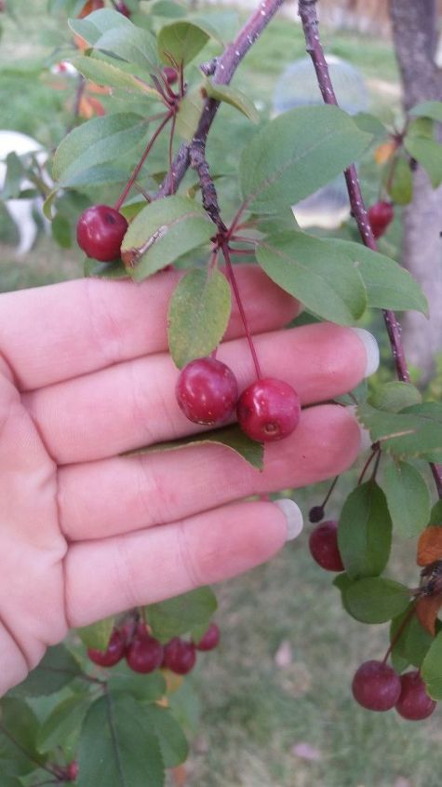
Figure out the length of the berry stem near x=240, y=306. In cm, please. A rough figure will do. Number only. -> 3
